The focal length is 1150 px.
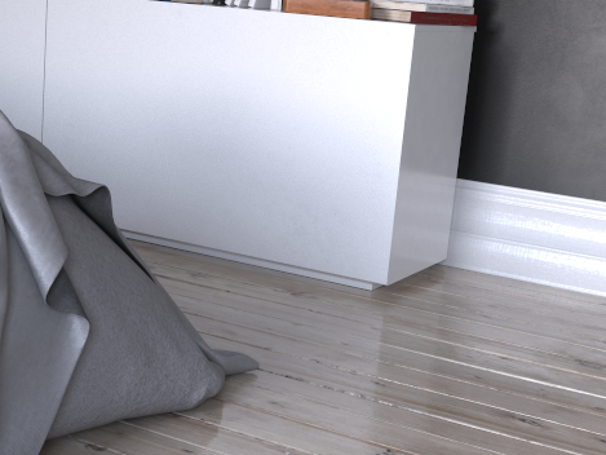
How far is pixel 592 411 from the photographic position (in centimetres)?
289

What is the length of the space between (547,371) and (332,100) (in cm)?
115

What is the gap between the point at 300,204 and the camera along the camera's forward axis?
387 centimetres

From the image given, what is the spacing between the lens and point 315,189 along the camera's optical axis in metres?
3.84

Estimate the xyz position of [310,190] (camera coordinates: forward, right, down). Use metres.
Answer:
(3.85, 0.02, -0.12)

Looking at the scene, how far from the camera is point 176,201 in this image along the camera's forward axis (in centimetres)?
411

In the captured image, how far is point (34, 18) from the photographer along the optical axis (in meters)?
4.29

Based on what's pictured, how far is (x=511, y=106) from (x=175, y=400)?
6.86 ft

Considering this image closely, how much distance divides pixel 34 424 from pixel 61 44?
2.34 m

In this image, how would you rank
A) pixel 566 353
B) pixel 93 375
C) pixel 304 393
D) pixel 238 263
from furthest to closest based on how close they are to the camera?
pixel 238 263
pixel 566 353
pixel 304 393
pixel 93 375

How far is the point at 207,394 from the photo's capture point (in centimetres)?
262

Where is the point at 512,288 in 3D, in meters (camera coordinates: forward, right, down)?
(4.06, 0.73, 0.22)

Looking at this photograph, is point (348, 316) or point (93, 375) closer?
point (93, 375)

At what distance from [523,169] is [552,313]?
0.62 metres

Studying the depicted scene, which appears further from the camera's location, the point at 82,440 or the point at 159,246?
the point at 159,246

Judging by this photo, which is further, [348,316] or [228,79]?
[228,79]

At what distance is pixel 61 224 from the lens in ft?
7.93

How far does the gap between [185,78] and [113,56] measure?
1.05ft

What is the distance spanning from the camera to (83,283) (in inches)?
93.3

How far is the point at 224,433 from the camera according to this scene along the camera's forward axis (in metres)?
2.52

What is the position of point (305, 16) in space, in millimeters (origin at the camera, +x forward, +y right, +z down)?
(3765, 7, -689)

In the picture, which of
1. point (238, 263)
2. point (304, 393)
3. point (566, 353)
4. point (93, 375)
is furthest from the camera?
point (238, 263)

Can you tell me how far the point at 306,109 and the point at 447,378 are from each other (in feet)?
3.82
